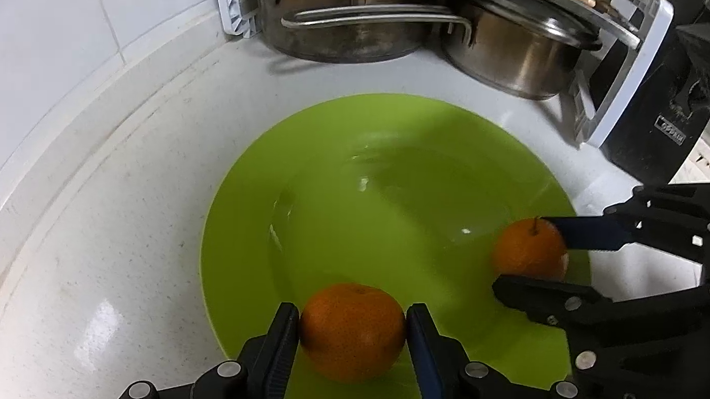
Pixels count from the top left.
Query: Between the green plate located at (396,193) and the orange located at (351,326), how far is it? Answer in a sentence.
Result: From the orange located at (351,326) to the green plate located at (396,193) it is 10.7 cm.
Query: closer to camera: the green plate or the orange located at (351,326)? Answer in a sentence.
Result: Of the green plate and the orange located at (351,326), the camera is closer to the orange.
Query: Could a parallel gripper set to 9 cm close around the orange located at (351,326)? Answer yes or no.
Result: yes
